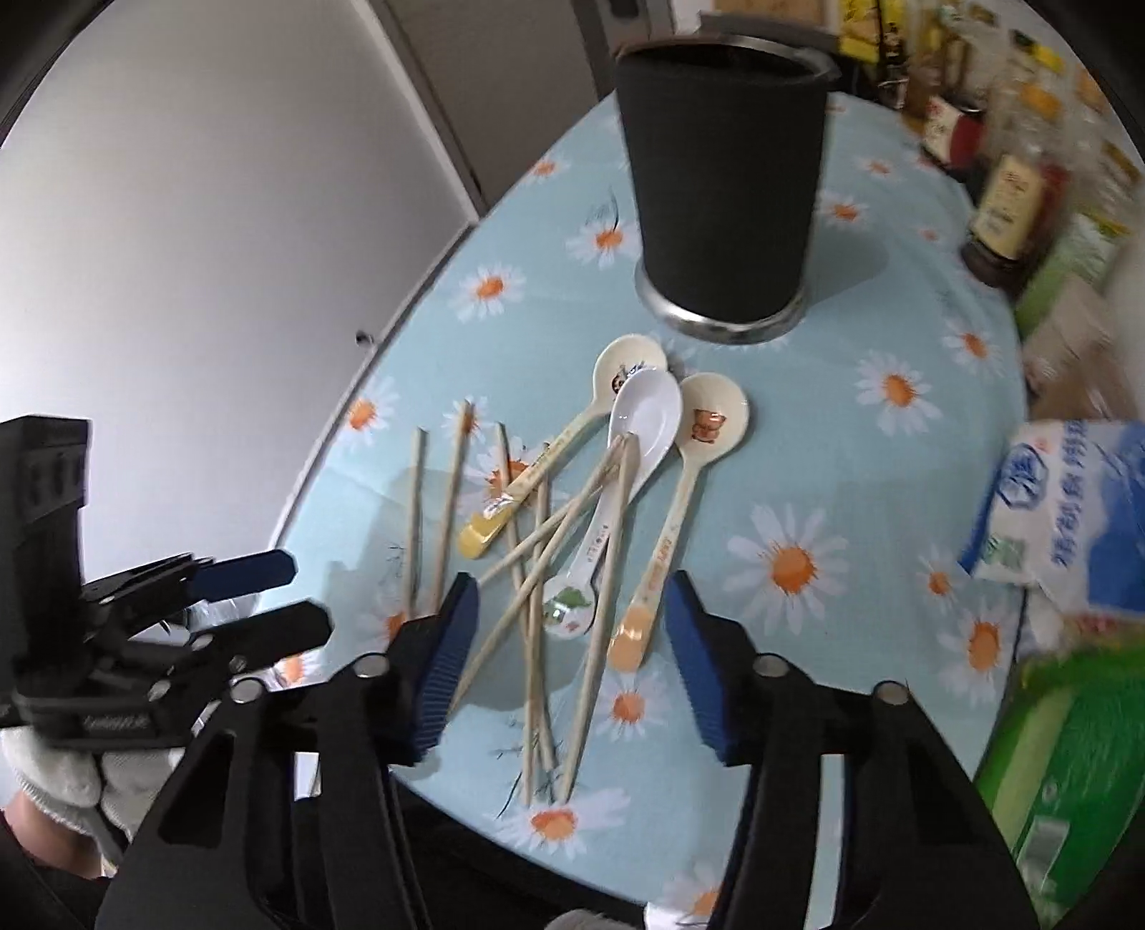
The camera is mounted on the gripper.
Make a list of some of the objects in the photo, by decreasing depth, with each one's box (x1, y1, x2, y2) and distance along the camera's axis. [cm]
1. wooden chopstick: [431, 400, 473, 611], 27.9 cm
2. spoon: [457, 334, 667, 559], 26.4 cm
3. wooden chopstick: [403, 428, 426, 622], 25.0 cm
4. spoon: [542, 369, 683, 639], 23.8 cm
5. spoon: [608, 373, 750, 672], 23.7 cm
6. wooden chopstick: [558, 433, 639, 803], 23.7 cm
7. wooden chopstick: [451, 437, 623, 710], 22.4 cm
8. wooden chopstick: [527, 478, 557, 773], 20.9 cm
9. black cylindrical container: [616, 35, 839, 342], 14.1 cm

